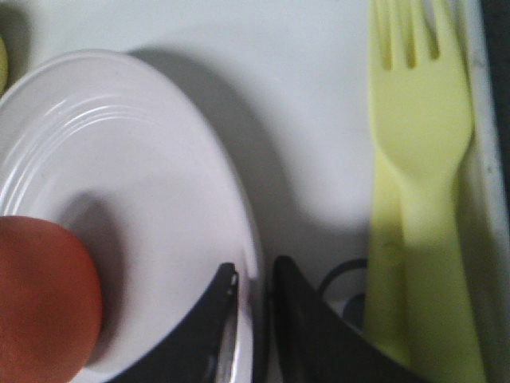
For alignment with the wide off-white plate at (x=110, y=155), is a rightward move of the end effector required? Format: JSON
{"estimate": false}

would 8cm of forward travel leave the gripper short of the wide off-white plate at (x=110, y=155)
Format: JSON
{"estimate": false}

